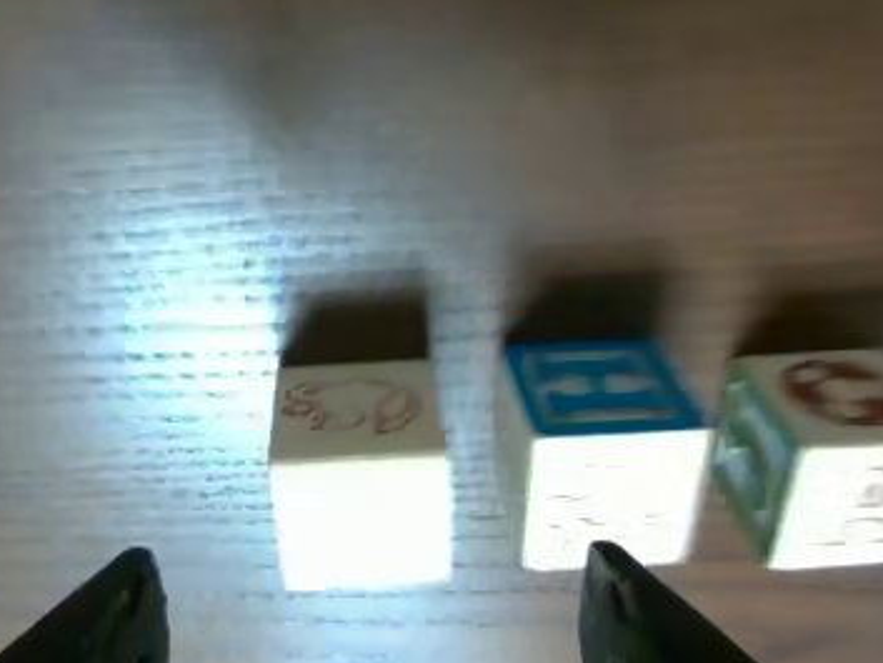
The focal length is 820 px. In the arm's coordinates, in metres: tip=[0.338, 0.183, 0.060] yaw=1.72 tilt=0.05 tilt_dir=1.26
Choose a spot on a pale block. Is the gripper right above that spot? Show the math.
Pale block: at (361, 491)
Where the gripper would land: (343, 336)
Error right in the image ≈ 0.003 m
Error up in the image ≈ -0.016 m
Image right, in the arm's axes = (cos(yaw), sin(yaw)) = (cos(1.72), sin(1.72)) = (-0.149, 0.989)
Image up, in the arm's axes = (-sin(yaw), cos(yaw)) = (-0.989, -0.149)
Move = error right × image right + error up × image up = 0.003 × (-0.149, 0.989) + (-0.016) × (-0.989, -0.149) = (0.015, 0.005) m
New position = tip + move = (0.338, 0.183) + (0.015, 0.005) = (0.353, 0.188) m
Length of the move = √(0.015² + 0.005²) = 0.016 m
Lined up (within 0.02 m)? 0.016 < 0.02, so yes
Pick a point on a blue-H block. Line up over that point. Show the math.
Blue-H block: at (601, 386)
Where the gripper would land: (343, 336)
Error right in the image ≈ 0.047 m
Error up in the image ≈ -0.003 m
Image right, in the arm's axes = (cos(yaw), sin(yaw)) = (cos(1.72), sin(1.72)) = (-0.149, 0.989)
Image up, in the arm's axes = (-sin(yaw), cos(yaw)) = (-0.989, -0.149)
Move = error right × image right + error up × image up = 0.047 × (-0.149, 0.989) + (-0.003) × (-0.989, -0.149) = (-0.004, 0.047) m
New position = tip + move = (0.338, 0.183) + (-0.004, 0.047) = (0.334, 0.230) m
Length of the move = √((-0.004)² + 0.047²) = 0.047 m
Lined up to begin with (within 0.02 m)? 0.047 ≥ 0.02, so no
